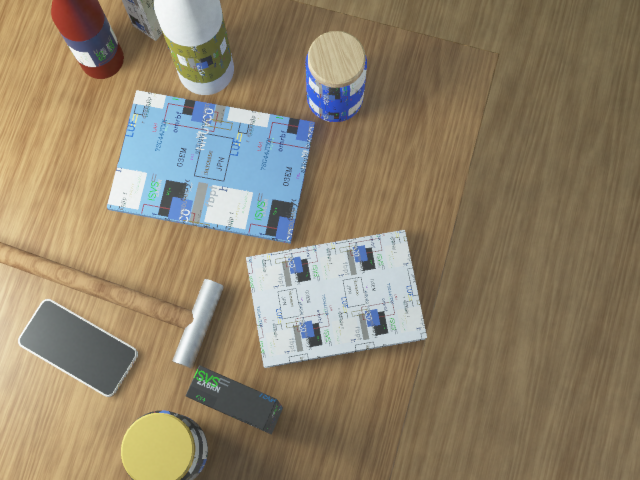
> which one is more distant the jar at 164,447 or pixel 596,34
Pixel 596,34 is deeper.
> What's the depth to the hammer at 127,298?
Looks like 1143 mm.
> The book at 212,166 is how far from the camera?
I'd estimate 1199 mm.
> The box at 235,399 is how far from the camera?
It's roughly 969 mm from the lens.
